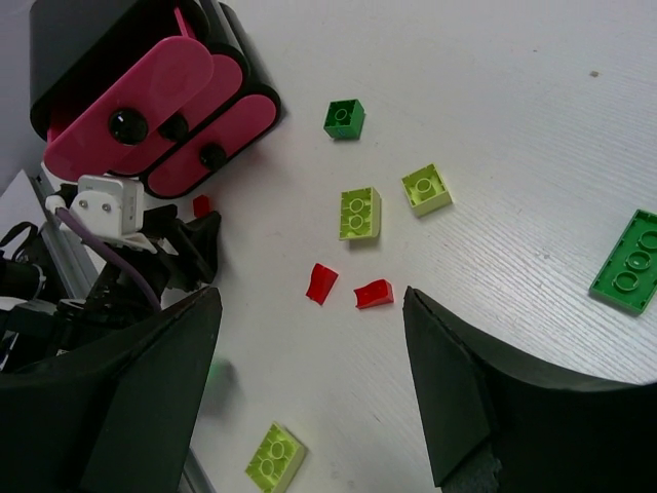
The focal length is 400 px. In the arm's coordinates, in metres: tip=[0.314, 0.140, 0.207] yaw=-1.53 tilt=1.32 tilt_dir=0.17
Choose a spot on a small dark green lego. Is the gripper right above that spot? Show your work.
Small dark green lego: at (345, 117)
Where the gripper would land: (431, 362)
Error right in the image ≈ -0.057 m
Error up in the image ≈ 0.237 m
Image right, in the arm's axes = (cos(yaw), sin(yaw)) = (cos(-1.53), sin(-1.53)) = (0.041, -0.999)
Image up, in the arm's axes = (-sin(yaw), cos(yaw)) = (0.999, 0.041)
Move = error right × image right + error up × image up = -0.057 × (0.041, -0.999) + 0.237 × (0.999, 0.041) = (0.234, 0.067) m
Goal = tip + move = (0.314, 0.140) + (0.234, 0.067) = (0.548, 0.207) m
Distance to move = √(0.234² + 0.067²) = 0.243 m
Lined up (within 0.02 m)? 0.243 ≥ 0.02, so no
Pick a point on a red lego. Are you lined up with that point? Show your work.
Red lego: at (377, 293)
Where the gripper would land: (431, 362)
Error right in the image ≈ -0.038 m
Error up in the image ≈ 0.057 m
Image right, in the arm's axes = (cos(yaw), sin(yaw)) = (cos(-1.53), sin(-1.53)) = (0.041, -0.999)
Image up, in the arm's axes = (-sin(yaw), cos(yaw)) = (0.999, 0.041)
Move = error right × image right + error up × image up = -0.038 × (0.041, -0.999) + 0.057 × (0.999, 0.041) = (0.055, 0.040) m
Goal = tip + move = (0.314, 0.140) + (0.055, 0.040) = (0.369, 0.180) m
Distance to move = √(0.055² + 0.040²) = 0.068 m
Lined up (within 0.02 m)? 0.068 ≥ 0.02, so no
